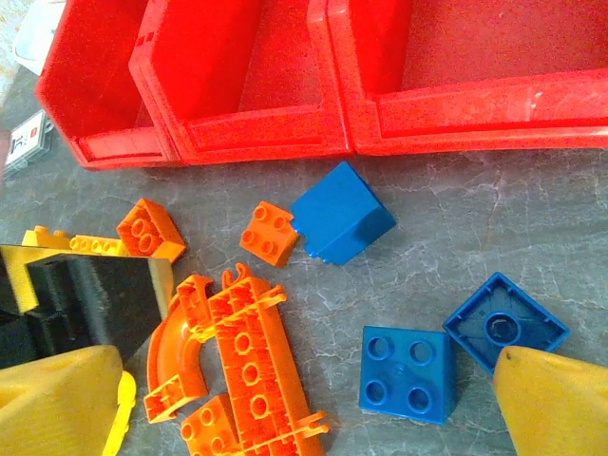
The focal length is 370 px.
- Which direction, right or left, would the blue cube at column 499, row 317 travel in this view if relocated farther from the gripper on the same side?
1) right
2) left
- 1
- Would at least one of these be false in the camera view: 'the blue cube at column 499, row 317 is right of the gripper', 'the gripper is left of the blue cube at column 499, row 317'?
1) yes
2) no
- 2
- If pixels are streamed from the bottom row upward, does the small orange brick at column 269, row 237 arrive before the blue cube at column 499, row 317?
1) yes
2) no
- 2
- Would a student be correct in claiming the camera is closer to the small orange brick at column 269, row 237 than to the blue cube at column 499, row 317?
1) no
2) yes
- 1
